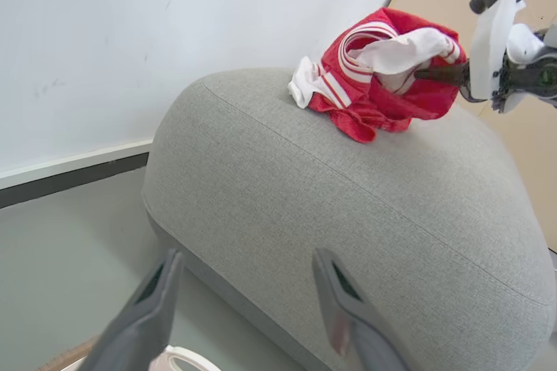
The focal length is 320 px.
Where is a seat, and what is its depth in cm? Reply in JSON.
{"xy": [344, 198], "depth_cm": 35.8}
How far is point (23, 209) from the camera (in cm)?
57.4
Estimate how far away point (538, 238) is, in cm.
38.7
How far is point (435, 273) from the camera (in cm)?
33.1
